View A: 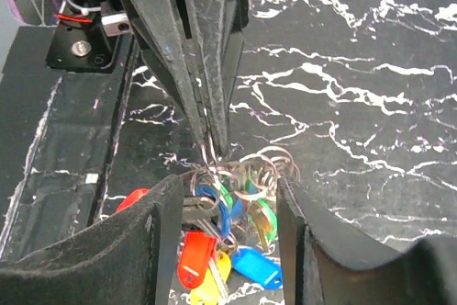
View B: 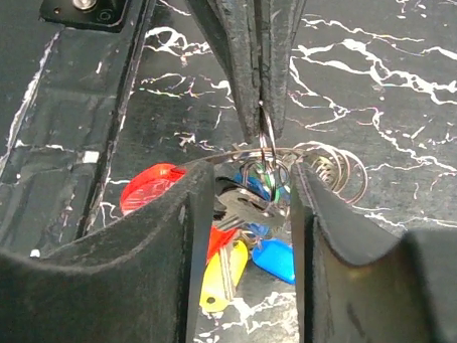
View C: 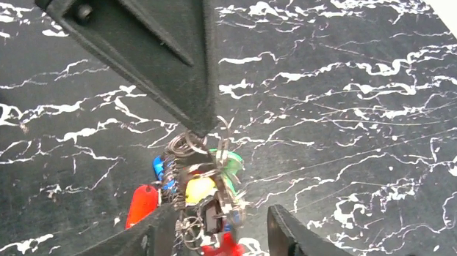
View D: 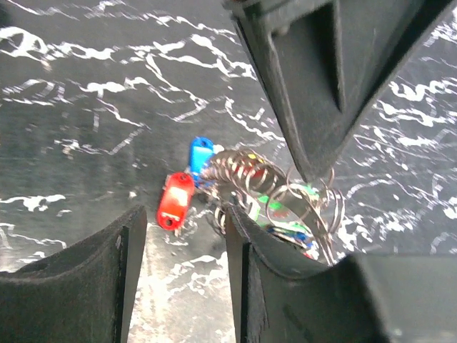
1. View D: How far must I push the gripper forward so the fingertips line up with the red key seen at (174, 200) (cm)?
6.0
